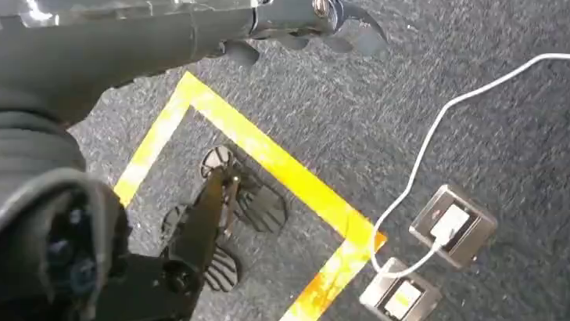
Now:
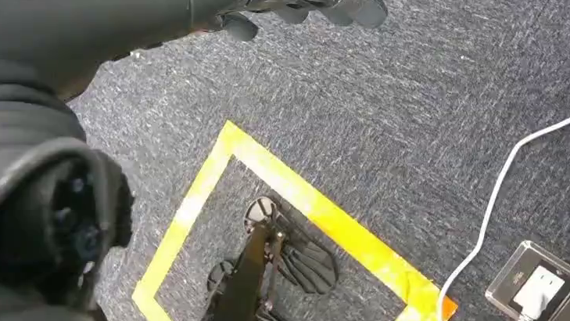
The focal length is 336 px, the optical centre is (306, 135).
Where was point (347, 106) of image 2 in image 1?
[304, 64]
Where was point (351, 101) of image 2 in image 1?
[308, 59]
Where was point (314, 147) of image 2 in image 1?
[271, 101]
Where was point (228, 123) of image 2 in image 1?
[187, 74]
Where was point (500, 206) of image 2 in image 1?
[427, 156]
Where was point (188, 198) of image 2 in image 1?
[143, 146]
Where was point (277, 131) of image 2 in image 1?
[237, 83]
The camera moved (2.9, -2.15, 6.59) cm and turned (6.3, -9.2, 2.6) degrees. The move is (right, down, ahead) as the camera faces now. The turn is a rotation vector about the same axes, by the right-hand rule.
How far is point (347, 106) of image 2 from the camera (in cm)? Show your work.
Same point in image 1: (304, 64)
Lens distortion: small
Corrected for the turn = (304, 64) rotated by (-6.3, 9.2, -2.6) degrees = (356, 100)
Disparity in x = 356 - 347 = 9 px, too small to triangulate
Depth ~ 77.4 cm
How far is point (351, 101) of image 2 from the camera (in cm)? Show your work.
Same point in image 1: (308, 59)
Lens distortion: small
Corrected for the turn = (308, 59) rotated by (-6.3, 9.2, -2.6) degrees = (359, 95)
Disparity in x = 359 - 351 = 8 px, too small to triangulate
Depth ~ 77.1 cm
